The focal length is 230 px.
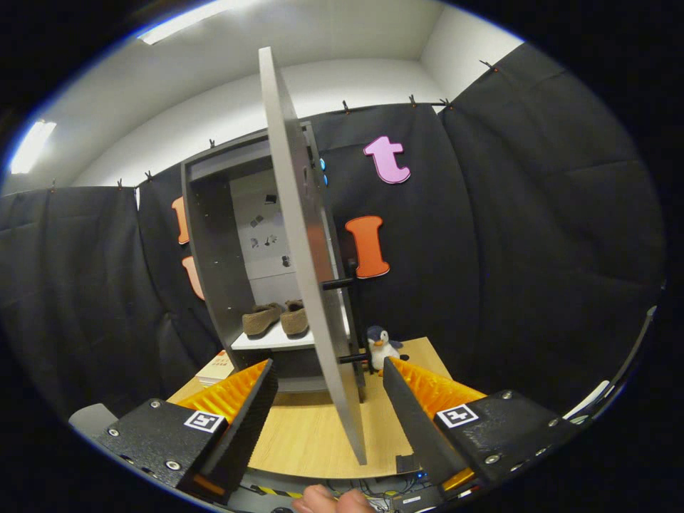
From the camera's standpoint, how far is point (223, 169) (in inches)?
20.74

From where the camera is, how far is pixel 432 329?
990mm

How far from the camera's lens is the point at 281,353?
31.36 inches

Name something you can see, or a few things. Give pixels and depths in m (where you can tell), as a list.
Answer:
- grey shoe cabinet (219, 257): 0.632 m
- small penguin plush (382, 345): 0.708 m
- white shelf (269, 341): 0.564 m
- black bar handle (355, 314)
- wooden table (305, 435): 0.452 m

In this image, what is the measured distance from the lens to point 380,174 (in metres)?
0.931

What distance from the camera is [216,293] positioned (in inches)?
22.57

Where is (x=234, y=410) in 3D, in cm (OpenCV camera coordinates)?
(-4.8, 8.2, 7.6)

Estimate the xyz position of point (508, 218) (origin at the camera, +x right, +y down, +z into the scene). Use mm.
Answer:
(691, -188, 776)

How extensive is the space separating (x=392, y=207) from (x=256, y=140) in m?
0.623

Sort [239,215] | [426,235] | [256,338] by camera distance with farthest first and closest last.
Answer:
[426,235], [239,215], [256,338]

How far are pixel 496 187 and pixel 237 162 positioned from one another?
0.959m

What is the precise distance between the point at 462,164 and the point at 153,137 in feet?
6.257

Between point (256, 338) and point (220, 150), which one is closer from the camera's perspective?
point (220, 150)

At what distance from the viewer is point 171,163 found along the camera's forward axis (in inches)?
39.37

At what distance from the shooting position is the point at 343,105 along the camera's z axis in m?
0.909

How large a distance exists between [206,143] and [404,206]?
111.7cm

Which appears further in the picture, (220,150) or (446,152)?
(446,152)

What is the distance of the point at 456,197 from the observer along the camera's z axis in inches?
35.95
